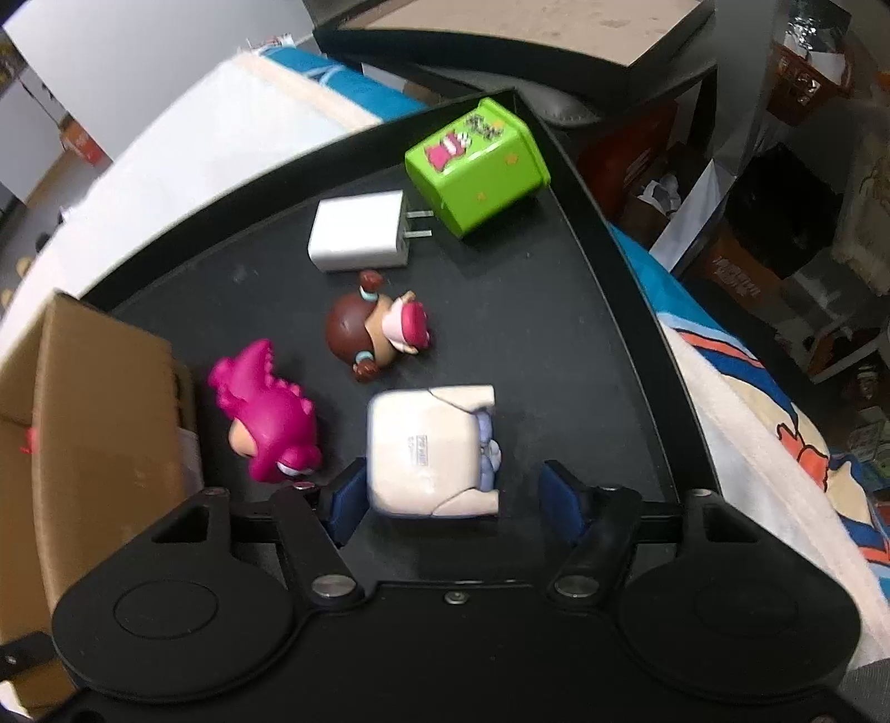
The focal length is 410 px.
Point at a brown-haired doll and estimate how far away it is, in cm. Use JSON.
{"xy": [369, 327], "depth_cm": 16.7}
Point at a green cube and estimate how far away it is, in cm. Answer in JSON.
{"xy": [483, 162], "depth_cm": 16.2}
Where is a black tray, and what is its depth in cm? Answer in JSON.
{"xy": [582, 372], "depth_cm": 17.4}
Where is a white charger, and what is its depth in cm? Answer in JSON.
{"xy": [356, 232], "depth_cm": 19.0}
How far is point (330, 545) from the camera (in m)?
0.07
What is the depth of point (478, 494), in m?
0.12
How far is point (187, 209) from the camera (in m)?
0.26
